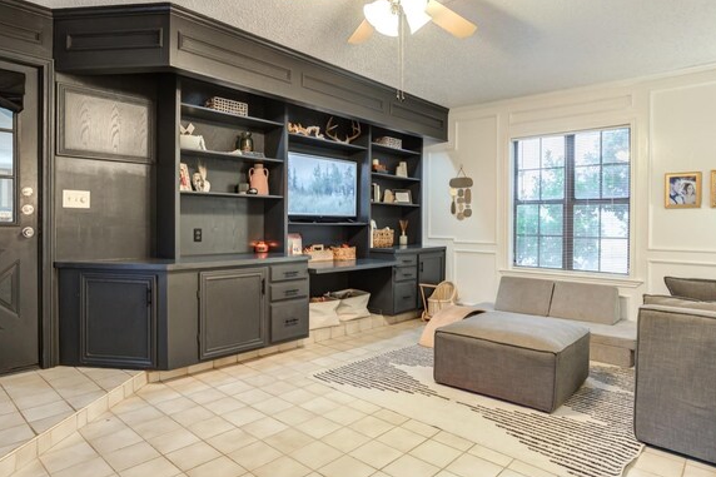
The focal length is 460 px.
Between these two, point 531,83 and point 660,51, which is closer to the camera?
point 660,51

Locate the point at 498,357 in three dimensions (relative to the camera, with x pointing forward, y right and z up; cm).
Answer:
(297, 91, -77)

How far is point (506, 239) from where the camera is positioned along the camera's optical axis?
5.27 meters

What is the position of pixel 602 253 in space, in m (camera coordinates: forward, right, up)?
(4.74, 2.53, -0.15)

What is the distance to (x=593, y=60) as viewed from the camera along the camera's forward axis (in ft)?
12.9

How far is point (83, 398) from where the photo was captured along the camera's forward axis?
2.66 meters

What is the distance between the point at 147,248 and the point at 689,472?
3.70m

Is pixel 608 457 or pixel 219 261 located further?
pixel 219 261

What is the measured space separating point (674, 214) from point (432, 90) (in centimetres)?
260

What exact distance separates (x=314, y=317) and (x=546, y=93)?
134 inches

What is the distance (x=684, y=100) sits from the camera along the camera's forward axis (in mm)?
4139

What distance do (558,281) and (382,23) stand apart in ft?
10.9

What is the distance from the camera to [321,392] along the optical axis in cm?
310

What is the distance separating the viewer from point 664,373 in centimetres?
230

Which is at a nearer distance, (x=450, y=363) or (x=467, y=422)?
(x=467, y=422)

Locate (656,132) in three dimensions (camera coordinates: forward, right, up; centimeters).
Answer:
(428, 279, 100)

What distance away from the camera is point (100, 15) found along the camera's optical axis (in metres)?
3.04

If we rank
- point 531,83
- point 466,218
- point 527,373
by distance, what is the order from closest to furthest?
point 527,373 → point 531,83 → point 466,218

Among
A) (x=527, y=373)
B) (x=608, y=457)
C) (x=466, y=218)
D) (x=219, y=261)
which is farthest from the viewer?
(x=466, y=218)

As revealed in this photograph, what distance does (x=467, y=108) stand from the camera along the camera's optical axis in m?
5.52

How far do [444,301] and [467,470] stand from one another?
3208 millimetres

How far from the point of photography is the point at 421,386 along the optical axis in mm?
3236

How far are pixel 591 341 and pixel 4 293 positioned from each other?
4424 millimetres
